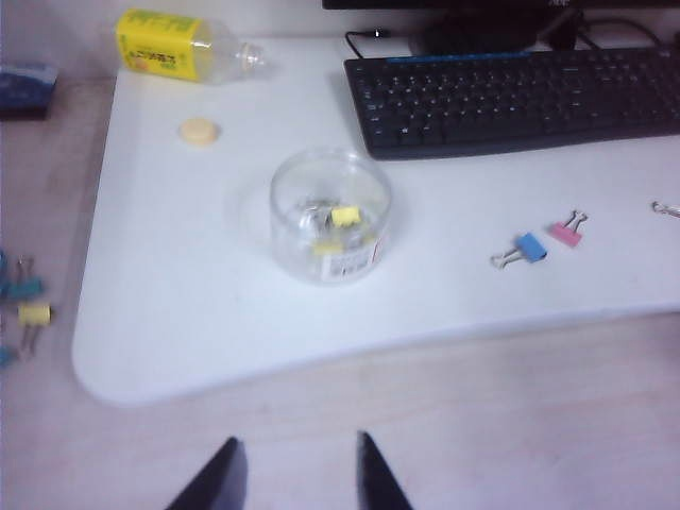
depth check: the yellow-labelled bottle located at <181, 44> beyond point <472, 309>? Yes.
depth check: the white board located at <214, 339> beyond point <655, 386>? No.
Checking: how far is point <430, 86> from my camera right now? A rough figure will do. Somewhere near 53 centimetres.
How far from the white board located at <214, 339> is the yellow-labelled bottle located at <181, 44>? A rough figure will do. About 32 centimetres, straight-line.
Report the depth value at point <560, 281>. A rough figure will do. That's 42 centimetres.
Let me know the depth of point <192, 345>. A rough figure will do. About 36 centimetres from the camera.
